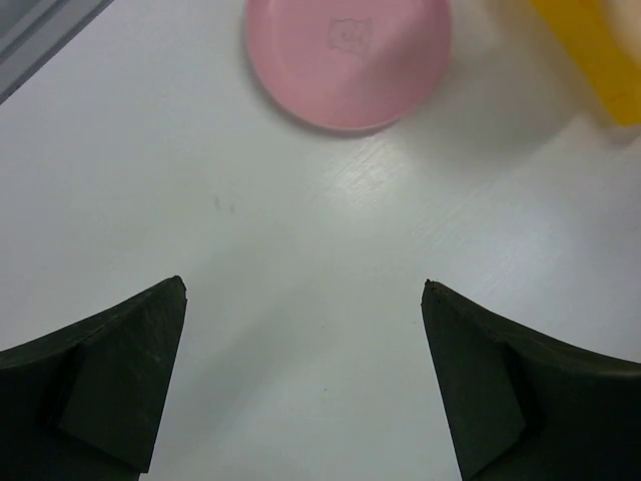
Question: The pink plate seen at (348, 58) is on the left or the right of the end effector?
Answer: Right

Question: how much further does the gripper need to advance to be level with the pink plate seen at (348, 58)
(in millimeters)
Answer: ~312 millimeters

